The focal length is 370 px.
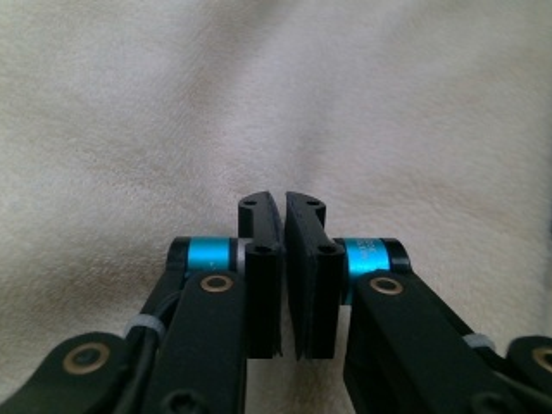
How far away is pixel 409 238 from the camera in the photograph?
127 mm

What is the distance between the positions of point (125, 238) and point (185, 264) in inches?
1.44

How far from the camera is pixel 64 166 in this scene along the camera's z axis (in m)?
0.12

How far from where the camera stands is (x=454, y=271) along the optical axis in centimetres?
12.0

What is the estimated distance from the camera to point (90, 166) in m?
0.12

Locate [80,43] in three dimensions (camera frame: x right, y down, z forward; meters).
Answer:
(-0.083, -0.069, 0.150)

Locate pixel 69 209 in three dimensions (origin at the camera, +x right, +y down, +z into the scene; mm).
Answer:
(-66, 1, 113)

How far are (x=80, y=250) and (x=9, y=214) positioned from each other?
0.084 feet

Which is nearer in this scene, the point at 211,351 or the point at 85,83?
the point at 211,351

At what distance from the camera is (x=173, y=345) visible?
0.06 metres

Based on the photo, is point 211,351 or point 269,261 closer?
point 211,351

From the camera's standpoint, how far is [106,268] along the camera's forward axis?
0.367 feet

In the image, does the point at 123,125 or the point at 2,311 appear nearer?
the point at 2,311

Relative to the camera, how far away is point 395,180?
14.7 centimetres

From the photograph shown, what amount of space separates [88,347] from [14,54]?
144 mm

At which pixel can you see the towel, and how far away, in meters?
(90, 130), 0.129 meters

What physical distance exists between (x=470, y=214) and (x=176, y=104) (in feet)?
0.38

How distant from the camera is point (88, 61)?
0.14 meters
